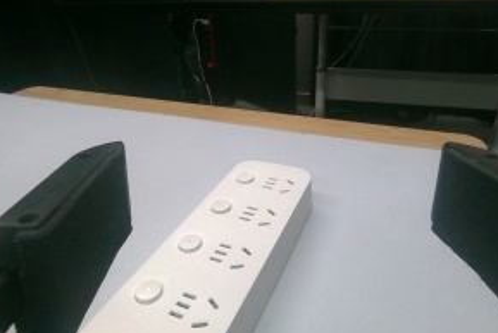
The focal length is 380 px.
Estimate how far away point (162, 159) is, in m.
0.417
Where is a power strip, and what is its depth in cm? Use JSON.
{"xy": [192, 297], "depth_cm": 20.3}
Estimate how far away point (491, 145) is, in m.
1.656
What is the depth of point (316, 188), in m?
0.350
